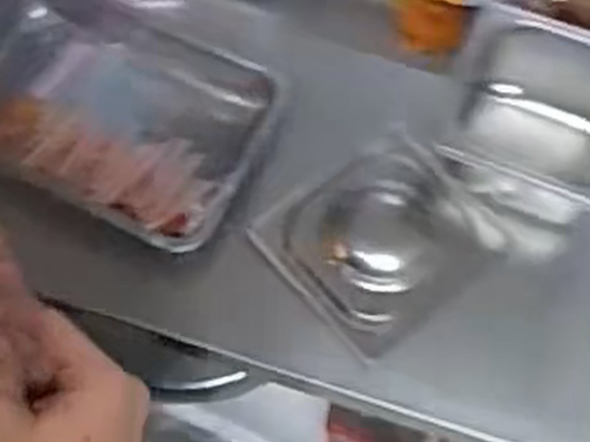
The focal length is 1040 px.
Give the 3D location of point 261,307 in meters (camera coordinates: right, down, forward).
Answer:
(-0.030, 0.074, 0.908)

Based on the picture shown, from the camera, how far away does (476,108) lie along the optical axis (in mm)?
998

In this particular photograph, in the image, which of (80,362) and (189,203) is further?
(189,203)

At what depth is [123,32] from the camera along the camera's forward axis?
3.265 ft

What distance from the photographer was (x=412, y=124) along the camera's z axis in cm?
96.9

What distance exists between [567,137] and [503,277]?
0.157m

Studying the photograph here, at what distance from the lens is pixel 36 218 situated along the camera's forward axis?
2.973ft

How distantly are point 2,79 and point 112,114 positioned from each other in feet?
0.385

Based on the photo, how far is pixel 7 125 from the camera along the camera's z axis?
3.086 feet

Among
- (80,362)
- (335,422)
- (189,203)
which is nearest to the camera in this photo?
(80,362)

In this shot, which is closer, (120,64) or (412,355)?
(412,355)

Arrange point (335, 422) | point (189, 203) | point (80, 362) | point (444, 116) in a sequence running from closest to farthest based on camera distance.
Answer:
point (80, 362) → point (189, 203) → point (444, 116) → point (335, 422)

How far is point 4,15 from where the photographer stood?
0.987 m

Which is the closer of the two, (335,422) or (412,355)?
(412,355)

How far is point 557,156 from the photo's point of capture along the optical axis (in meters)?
0.992

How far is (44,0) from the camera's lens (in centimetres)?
98.4

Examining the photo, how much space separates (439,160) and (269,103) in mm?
160

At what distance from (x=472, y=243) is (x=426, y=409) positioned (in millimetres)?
156

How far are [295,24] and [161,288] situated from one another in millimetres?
310

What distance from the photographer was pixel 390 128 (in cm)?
96.7

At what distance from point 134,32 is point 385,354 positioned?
0.385m

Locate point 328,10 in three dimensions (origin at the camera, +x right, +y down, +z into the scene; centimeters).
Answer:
(3.3, -21.1, 104.2)

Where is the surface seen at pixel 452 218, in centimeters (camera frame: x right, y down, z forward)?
(13.7, -0.3, 94.5)
